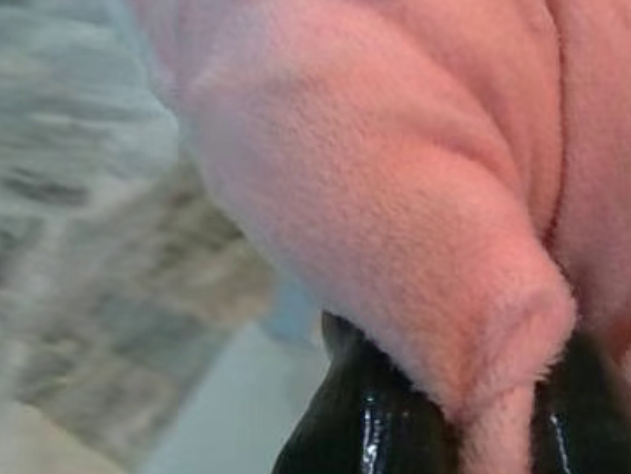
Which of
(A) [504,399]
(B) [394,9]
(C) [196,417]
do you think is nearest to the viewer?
(A) [504,399]

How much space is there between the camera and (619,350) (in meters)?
0.087

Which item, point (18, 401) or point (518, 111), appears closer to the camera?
point (518, 111)

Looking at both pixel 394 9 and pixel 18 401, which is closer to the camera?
pixel 394 9

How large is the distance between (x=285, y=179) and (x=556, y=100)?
0.147 feet

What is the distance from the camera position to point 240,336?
0.844 m

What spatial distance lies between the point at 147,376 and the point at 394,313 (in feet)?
3.732

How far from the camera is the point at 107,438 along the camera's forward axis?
41.46 inches

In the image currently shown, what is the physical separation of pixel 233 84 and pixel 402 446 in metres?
0.046

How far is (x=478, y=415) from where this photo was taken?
62 millimetres

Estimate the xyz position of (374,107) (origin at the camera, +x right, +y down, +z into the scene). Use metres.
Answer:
(0.006, -0.014, 0.074)

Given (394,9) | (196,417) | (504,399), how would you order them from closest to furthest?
(504,399)
(394,9)
(196,417)

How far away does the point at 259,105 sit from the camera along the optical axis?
0.079m

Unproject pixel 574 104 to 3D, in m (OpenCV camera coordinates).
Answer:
(0.036, -0.019, 0.096)

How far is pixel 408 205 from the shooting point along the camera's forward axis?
0.221ft

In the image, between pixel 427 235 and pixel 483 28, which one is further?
pixel 483 28

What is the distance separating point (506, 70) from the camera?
3.53 inches

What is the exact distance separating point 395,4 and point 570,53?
0.096ft

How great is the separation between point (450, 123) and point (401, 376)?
0.028 meters

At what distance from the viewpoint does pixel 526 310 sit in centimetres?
6.4

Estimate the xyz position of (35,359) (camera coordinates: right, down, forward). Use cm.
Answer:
(-42.9, 19.1, 115.6)

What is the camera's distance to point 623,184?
0.091m

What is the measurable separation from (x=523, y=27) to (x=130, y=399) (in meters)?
1.093
